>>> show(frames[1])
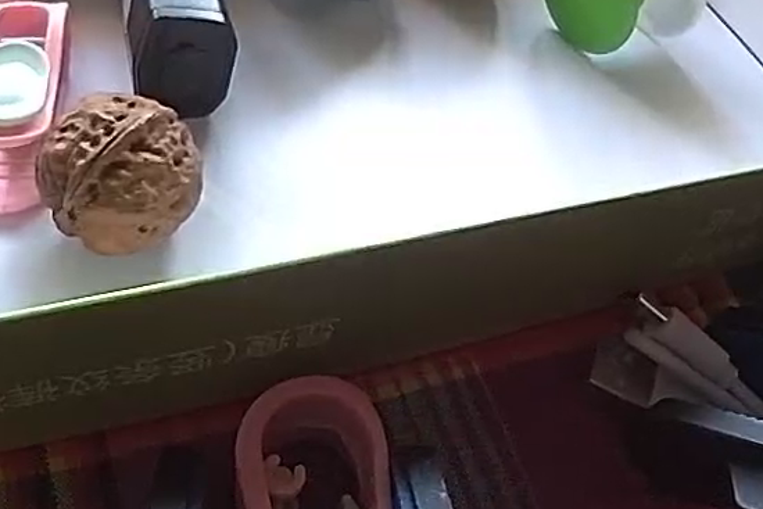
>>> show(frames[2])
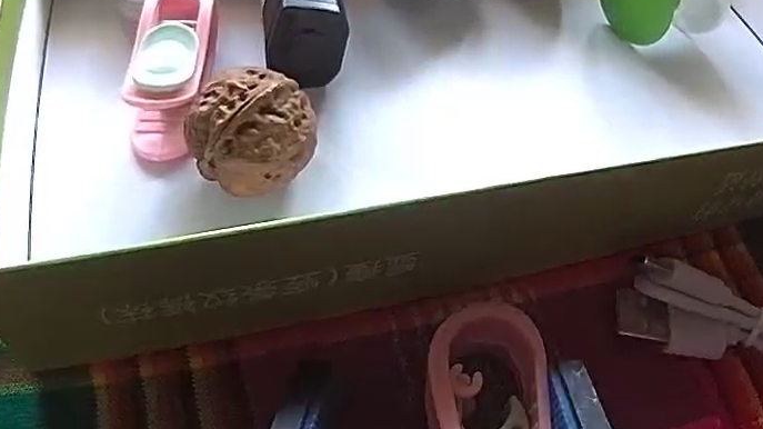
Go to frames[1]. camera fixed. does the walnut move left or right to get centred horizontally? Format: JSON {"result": "right"}
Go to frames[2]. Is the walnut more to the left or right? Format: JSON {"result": "left"}
